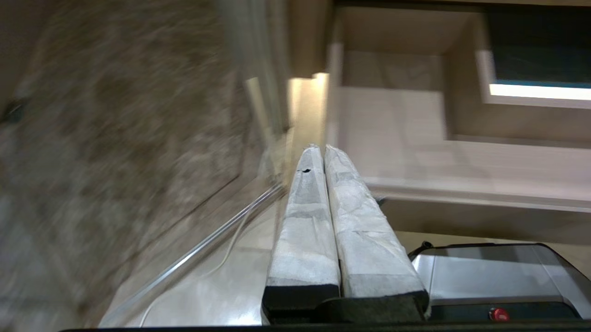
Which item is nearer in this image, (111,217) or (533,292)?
(533,292)

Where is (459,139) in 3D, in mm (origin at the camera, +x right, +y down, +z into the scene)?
(347, -69, 602)

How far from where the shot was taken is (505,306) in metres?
0.504

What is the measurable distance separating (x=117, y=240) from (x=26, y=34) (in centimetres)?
82.3

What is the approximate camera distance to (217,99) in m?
0.935

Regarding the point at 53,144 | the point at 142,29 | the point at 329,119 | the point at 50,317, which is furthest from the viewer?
the point at 142,29

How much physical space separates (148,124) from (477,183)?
2.910 ft

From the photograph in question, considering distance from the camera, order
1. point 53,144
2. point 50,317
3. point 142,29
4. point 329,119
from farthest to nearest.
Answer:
1. point 142,29
2. point 53,144
3. point 50,317
4. point 329,119

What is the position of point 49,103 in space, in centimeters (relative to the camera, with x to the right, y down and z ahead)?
(-77.6, -22.2, 94.6)

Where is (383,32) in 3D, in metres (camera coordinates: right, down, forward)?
(0.196, -0.298, 0.618)

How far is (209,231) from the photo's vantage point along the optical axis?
780 millimetres

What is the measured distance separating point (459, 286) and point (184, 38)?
3.490ft

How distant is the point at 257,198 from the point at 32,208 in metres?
0.634

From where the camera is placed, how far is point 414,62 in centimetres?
66.5

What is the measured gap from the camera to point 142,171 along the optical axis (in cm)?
84.4

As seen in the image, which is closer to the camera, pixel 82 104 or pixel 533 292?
pixel 533 292

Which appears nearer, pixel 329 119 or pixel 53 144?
pixel 329 119

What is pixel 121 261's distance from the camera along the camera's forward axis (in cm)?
76.2

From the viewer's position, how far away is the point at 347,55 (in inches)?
26.65

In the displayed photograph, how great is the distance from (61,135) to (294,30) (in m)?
0.794

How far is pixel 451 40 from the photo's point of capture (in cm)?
61.9

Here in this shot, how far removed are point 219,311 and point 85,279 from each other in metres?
0.353

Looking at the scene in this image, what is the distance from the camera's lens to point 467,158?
0.588 meters
